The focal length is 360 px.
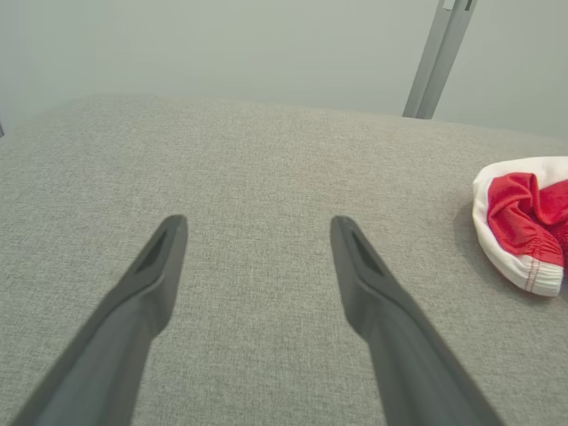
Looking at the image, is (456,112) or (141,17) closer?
(141,17)

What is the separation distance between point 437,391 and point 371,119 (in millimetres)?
437

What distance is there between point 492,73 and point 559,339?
0.71 metres

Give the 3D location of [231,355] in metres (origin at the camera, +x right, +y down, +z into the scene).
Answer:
(-0.028, 0.077, 0.191)

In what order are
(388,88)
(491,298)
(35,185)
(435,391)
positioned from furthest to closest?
(388,88) > (35,185) > (491,298) > (435,391)

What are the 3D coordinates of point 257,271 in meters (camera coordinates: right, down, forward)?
(-0.017, 0.038, 0.232)

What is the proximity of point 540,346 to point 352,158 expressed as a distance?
20.7cm

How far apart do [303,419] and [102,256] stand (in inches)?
6.12

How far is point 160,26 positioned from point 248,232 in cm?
62.4

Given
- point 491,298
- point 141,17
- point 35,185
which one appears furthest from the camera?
point 141,17

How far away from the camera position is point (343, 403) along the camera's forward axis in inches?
7.19

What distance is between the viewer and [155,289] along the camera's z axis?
0.255 ft

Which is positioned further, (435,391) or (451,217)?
(451,217)

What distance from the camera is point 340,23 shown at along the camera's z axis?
0.70 m

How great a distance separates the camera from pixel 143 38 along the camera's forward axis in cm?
70.3

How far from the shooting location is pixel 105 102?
436mm

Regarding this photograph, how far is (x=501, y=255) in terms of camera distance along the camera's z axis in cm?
24.0

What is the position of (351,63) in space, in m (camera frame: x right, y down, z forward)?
(0.138, -0.310, 0.752)

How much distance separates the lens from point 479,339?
0.22 metres

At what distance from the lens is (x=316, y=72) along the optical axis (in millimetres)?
760

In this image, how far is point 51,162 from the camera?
0.31m

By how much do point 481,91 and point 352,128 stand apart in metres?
0.54

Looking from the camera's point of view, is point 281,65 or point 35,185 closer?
point 35,185
